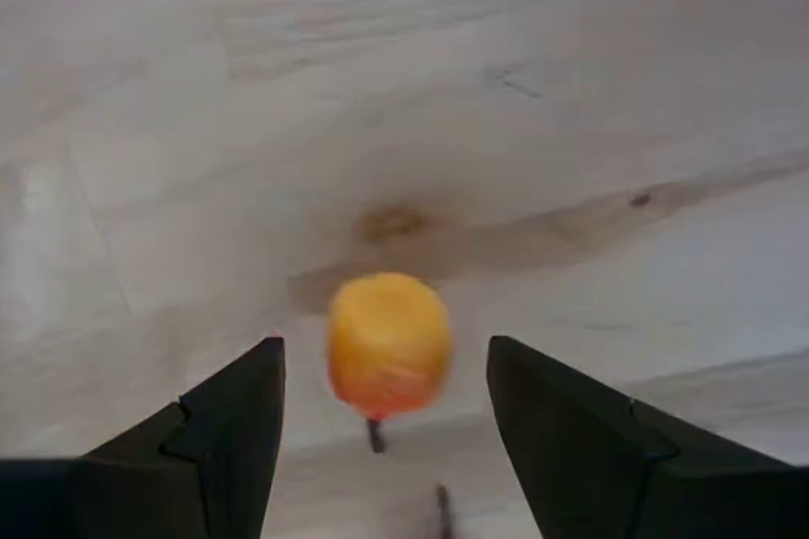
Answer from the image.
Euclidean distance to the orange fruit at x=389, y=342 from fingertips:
0.01 meters
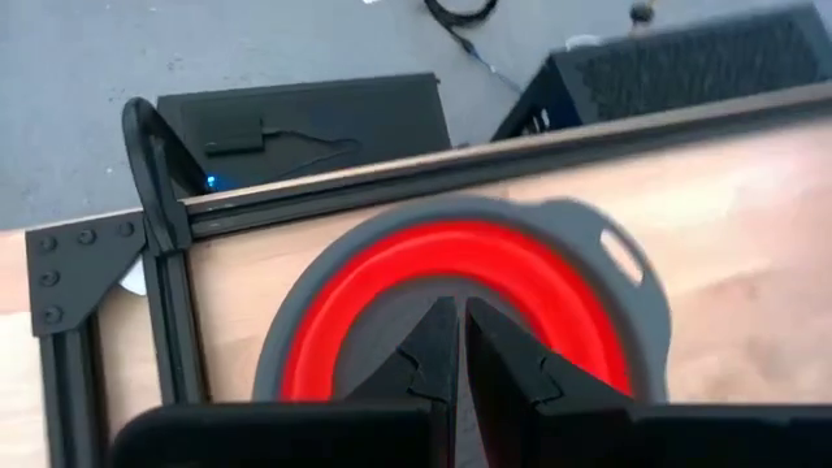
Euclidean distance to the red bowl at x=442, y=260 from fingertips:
0.15 meters
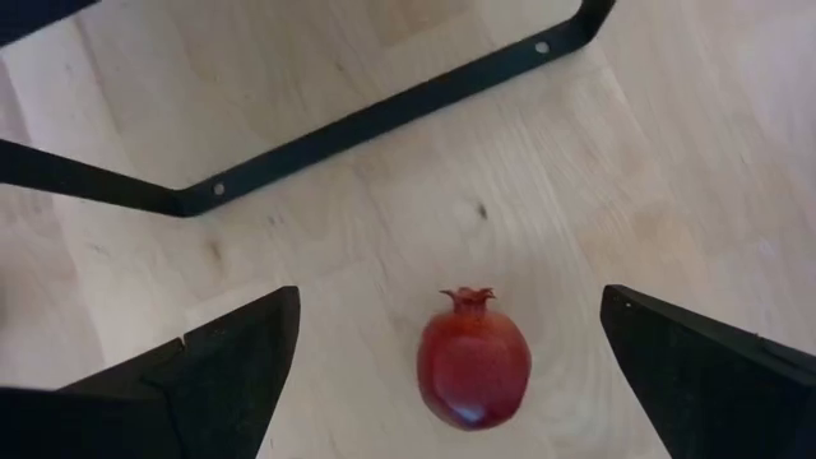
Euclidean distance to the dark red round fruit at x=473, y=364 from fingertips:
0.05 meters
